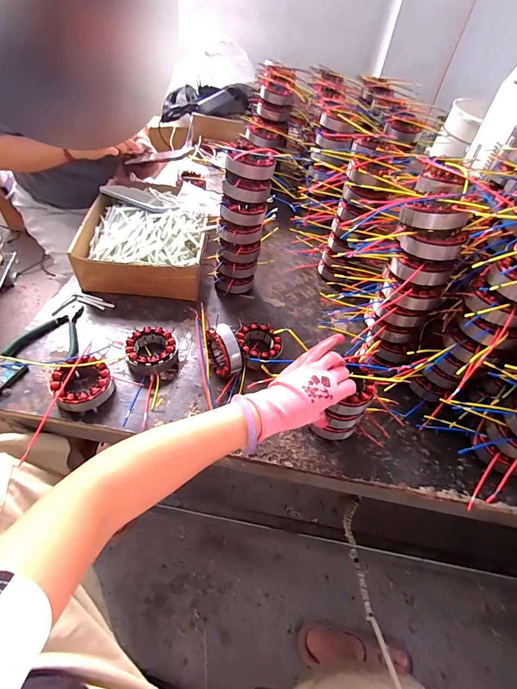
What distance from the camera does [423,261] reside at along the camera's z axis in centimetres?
49.2

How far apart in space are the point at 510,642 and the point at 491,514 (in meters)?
0.619

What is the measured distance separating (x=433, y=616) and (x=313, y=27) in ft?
7.514

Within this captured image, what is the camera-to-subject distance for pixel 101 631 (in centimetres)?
41.9

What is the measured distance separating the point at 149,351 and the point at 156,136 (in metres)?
1.106

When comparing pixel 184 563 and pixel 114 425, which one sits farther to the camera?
pixel 184 563

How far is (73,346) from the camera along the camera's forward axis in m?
0.595

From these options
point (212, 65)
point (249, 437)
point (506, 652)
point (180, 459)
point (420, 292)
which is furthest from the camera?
point (212, 65)

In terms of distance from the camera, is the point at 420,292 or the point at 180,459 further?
the point at 420,292

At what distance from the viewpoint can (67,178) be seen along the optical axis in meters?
0.902

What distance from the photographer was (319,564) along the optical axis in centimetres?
90.0

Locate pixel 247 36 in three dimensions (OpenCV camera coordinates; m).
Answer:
(-0.053, -1.479, 1.636)

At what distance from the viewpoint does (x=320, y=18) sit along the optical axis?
156.8 cm

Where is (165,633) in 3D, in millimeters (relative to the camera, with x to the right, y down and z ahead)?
(-213, 668, 787)

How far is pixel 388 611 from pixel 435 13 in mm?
1840

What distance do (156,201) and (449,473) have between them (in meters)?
0.797

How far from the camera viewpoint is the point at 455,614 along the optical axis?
0.854 m

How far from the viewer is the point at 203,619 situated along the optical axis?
81.0cm

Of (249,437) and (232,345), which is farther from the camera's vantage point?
(232,345)

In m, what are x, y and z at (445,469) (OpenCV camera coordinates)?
(0.289, 0.193, 0.527)

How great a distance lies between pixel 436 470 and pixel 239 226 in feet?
1.724

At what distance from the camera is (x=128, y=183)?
0.841m

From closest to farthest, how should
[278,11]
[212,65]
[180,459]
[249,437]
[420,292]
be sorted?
[180,459], [249,437], [420,292], [212,65], [278,11]
